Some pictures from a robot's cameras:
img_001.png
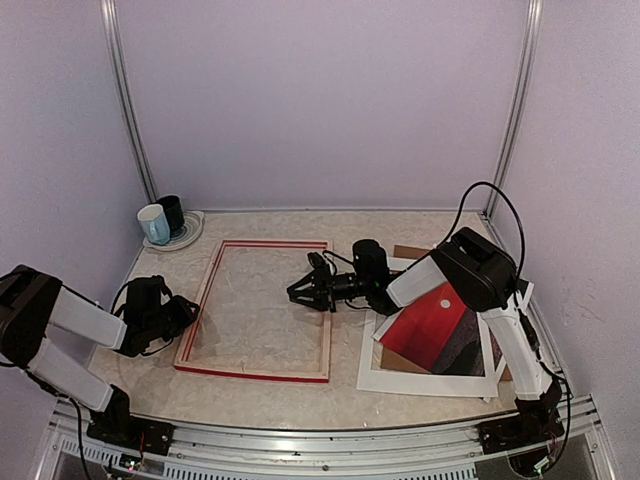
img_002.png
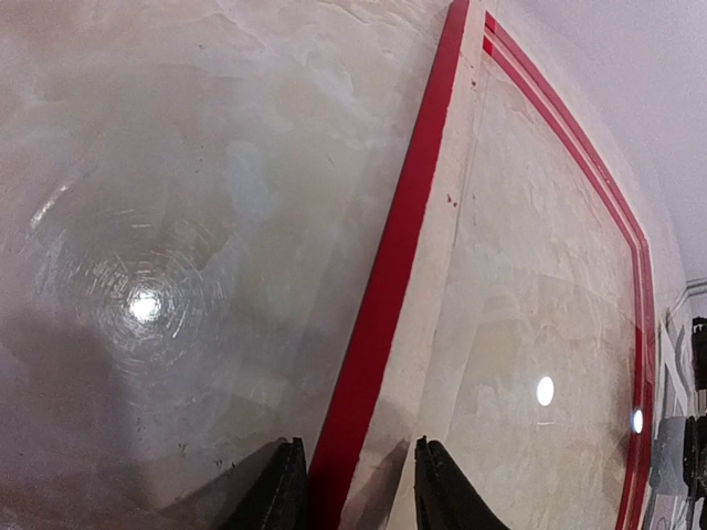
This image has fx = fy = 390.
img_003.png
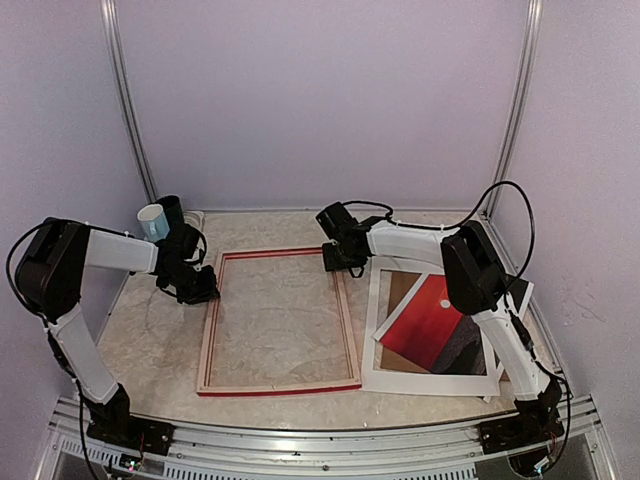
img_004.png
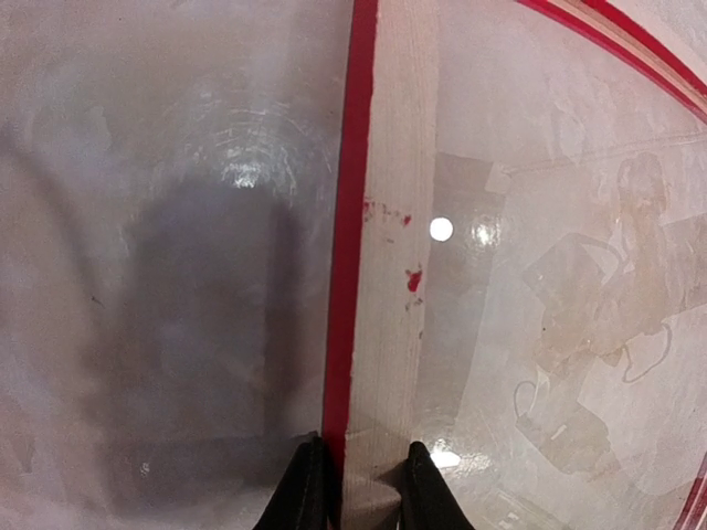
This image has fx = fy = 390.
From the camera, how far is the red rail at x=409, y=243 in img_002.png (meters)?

around 0.126 m

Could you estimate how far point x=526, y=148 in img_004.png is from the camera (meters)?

around 0.108 m

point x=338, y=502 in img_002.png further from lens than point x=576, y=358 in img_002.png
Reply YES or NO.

NO

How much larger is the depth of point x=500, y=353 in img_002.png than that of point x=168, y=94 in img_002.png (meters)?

around 0.064 m

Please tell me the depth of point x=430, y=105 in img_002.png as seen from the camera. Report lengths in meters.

around 0.163 m

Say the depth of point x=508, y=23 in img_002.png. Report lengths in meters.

around 0.287 m

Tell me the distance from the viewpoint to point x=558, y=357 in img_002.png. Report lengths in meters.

around 0.195 m

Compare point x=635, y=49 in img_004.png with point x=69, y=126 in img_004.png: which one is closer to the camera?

point x=69, y=126 in img_004.png

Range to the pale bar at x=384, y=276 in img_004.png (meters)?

around 0.083 m

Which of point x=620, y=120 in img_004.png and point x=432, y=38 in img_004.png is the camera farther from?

point x=620, y=120 in img_004.png

